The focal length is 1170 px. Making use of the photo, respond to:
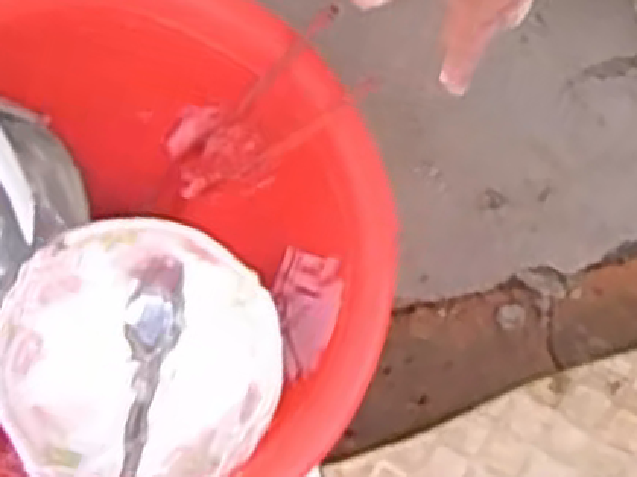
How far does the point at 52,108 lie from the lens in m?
0.735

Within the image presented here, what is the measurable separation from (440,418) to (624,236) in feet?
0.587

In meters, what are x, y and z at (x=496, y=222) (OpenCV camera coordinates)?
(0.122, -0.011, 0.819)

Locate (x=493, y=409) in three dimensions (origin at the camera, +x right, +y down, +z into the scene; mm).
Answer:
(115, 113, 781)

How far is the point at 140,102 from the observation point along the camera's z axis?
2.413ft

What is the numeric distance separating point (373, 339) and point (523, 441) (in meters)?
0.163

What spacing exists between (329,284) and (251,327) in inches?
2.30

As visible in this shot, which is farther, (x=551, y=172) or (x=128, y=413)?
(x=551, y=172)

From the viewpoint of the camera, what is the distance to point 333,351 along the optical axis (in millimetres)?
675

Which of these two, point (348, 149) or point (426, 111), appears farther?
point (426, 111)

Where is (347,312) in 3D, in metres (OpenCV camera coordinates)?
(0.017, 0.043, 0.680)

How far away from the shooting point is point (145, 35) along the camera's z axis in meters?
0.748

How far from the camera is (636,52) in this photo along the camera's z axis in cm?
85.9

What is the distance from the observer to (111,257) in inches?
28.41

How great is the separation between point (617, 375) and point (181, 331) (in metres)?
0.295

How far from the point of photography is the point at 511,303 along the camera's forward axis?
2.665 ft

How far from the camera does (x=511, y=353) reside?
81.1 cm

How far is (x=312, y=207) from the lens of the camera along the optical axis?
702mm

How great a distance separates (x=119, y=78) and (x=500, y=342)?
1.026ft

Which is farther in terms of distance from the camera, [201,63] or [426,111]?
[426,111]

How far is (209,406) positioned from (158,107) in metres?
0.189
